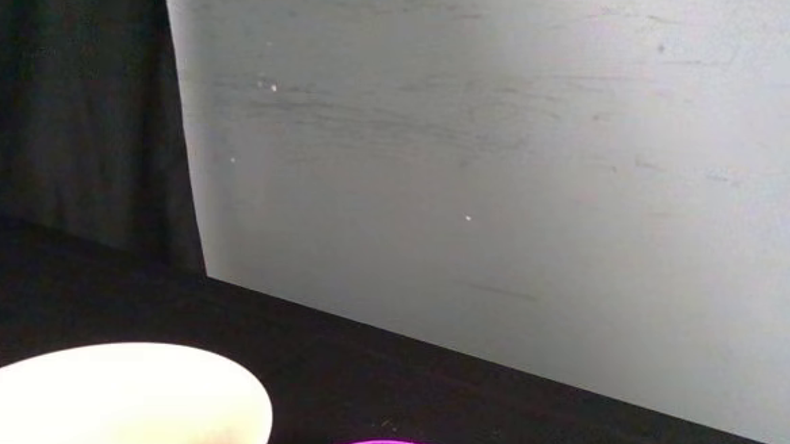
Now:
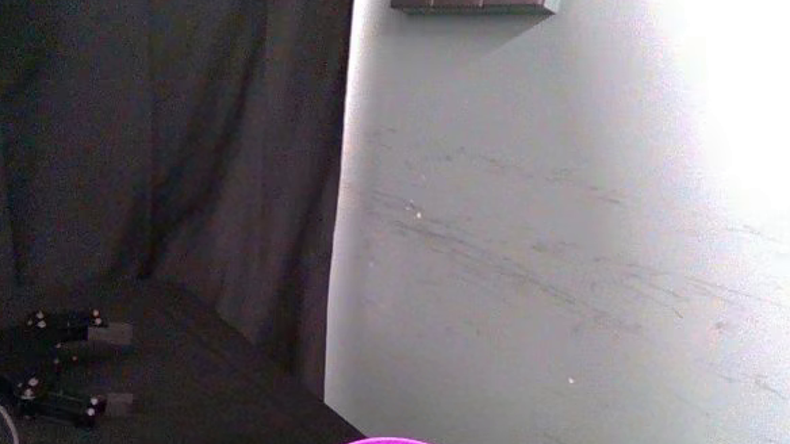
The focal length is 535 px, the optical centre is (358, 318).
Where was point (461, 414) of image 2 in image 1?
[365, 291]
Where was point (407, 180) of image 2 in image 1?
[252, 52]
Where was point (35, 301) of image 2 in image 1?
out of view
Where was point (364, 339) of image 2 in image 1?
[243, 245]
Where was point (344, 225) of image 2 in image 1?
[191, 124]
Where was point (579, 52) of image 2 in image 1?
out of view
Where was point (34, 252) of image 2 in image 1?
out of view
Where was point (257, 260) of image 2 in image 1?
[99, 179]
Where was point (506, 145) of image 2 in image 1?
out of view
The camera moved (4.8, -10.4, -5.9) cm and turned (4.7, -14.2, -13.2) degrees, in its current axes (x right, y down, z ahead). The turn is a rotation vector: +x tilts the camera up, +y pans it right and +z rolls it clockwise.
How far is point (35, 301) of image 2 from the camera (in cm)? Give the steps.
Match in image 1: out of view, so can't triangulate
Depth by eye ~ 75.9 cm
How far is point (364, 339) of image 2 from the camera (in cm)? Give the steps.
Match in image 1: (243, 245)
Lens distortion: small
With the camera's turn undone = (243, 245) rotated by (-4.7, 14.2, 13.2) degrees = (391, 281)
Disparity in y = 281 - 339 = -58 px
Pixels from centre = 281 - 318 = -37 px
Depth = (focal length * move down - pixels from centre * move ahead) / disparity = (535 * (-10.4) - (-37) * (-5.9)) / (-58) = (-5564 - 218.3) / (-58) = -5782.3 / (-58) = 99.7 cm
